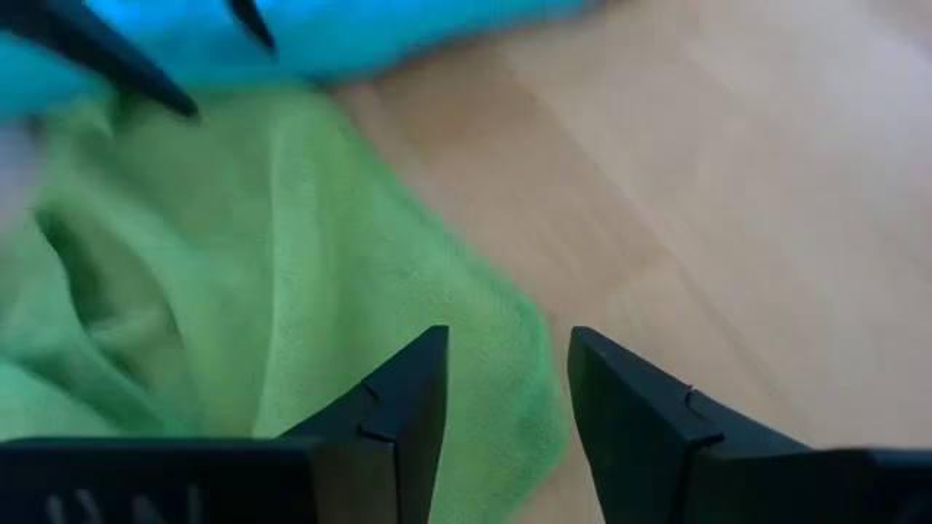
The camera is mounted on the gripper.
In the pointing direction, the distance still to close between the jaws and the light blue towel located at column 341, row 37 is 9 centimetres.
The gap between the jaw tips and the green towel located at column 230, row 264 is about 13 centimetres.
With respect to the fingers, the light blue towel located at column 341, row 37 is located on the left.
